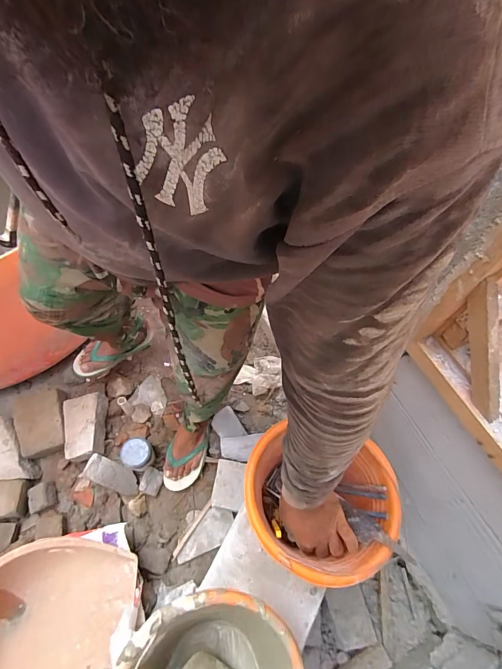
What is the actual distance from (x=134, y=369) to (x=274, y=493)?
2.774ft

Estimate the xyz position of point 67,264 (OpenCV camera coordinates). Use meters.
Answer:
(-0.332, -0.126, 0.647)

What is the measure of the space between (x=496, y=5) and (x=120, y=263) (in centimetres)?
34.3

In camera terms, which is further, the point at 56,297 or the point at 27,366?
the point at 27,366

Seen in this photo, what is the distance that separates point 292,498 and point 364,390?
304 mm

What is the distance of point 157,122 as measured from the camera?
0.186 m

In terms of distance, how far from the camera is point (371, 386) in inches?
12.39

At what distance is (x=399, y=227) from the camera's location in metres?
0.188

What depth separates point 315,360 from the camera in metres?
0.298

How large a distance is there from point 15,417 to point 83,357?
0.998 feet

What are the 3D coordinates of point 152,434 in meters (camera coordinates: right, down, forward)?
(-0.337, 0.343, 1.223)

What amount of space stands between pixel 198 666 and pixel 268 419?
2.549ft

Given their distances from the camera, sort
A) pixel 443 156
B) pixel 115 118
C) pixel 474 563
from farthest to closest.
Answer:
1. pixel 474 563
2. pixel 115 118
3. pixel 443 156

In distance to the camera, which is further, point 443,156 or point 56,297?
point 56,297

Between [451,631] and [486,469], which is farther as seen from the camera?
[451,631]

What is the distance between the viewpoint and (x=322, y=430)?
0.365 m

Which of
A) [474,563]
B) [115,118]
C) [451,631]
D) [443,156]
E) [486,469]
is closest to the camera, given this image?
[443,156]

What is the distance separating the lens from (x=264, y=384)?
1287mm

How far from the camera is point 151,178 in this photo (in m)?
0.218

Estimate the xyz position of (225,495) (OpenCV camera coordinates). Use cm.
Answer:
(-7.6, 48.3, 107.2)

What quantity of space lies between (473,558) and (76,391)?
1.271m

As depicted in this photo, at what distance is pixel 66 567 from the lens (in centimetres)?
99.8

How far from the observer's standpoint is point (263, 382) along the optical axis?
1.289 meters
